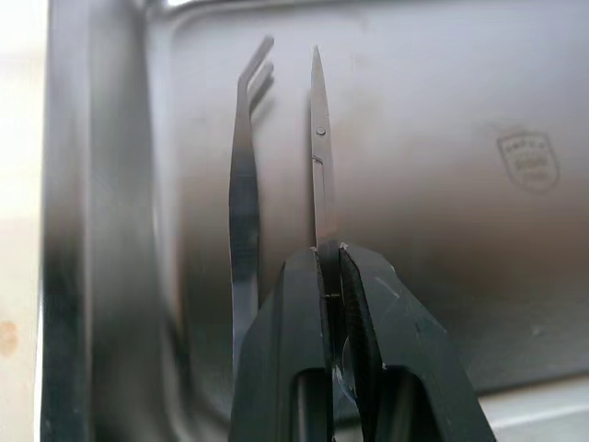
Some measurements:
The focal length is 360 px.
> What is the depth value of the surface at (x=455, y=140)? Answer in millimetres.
124
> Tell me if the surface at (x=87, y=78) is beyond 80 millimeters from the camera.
yes
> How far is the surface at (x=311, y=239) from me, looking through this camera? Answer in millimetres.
108
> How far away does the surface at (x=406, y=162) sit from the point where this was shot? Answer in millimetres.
120
